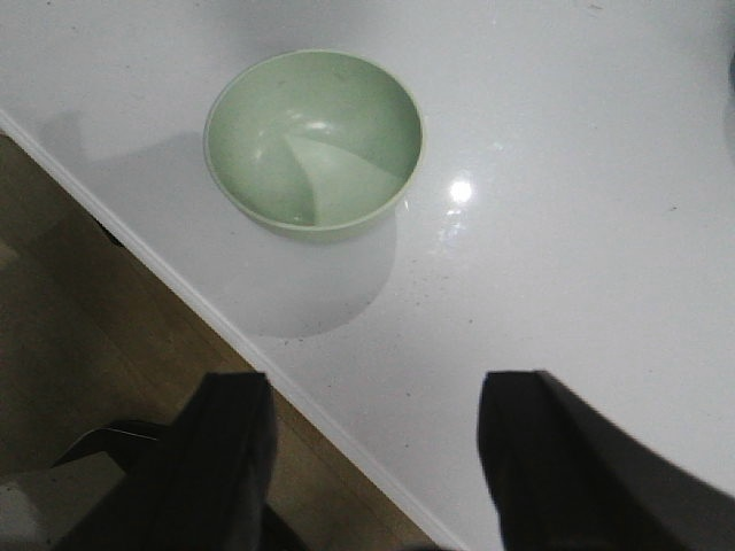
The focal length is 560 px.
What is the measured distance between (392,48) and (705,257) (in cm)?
27.1

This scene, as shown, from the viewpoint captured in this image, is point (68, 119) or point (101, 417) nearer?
point (68, 119)

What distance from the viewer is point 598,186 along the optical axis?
389 mm

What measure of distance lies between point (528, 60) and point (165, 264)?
0.308 meters

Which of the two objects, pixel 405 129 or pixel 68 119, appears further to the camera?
pixel 68 119

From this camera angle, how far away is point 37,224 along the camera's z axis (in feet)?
3.815

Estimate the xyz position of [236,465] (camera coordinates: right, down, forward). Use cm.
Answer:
(-2.0, 2.9, 8.2)

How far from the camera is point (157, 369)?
103.2 cm

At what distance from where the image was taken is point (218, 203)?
0.386 meters

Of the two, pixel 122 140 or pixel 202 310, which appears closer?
pixel 202 310

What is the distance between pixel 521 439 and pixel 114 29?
48.5cm

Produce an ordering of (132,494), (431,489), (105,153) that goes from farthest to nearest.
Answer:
(105,153) → (431,489) → (132,494)

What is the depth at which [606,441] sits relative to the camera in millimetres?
83

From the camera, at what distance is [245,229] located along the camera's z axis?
1.238ft

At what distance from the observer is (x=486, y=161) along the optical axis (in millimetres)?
398

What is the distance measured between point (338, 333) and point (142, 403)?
79.3 centimetres

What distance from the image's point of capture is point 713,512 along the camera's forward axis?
6.8cm

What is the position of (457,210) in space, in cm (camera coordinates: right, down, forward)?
(5.8, -3.6, 38.2)

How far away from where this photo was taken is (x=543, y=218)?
0.379 metres

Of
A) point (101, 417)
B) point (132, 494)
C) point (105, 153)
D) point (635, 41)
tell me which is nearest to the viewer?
point (132, 494)

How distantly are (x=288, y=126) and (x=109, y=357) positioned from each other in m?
0.824

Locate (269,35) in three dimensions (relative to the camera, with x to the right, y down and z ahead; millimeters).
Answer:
(-82, -183, 453)

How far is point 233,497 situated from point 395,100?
30.9 cm
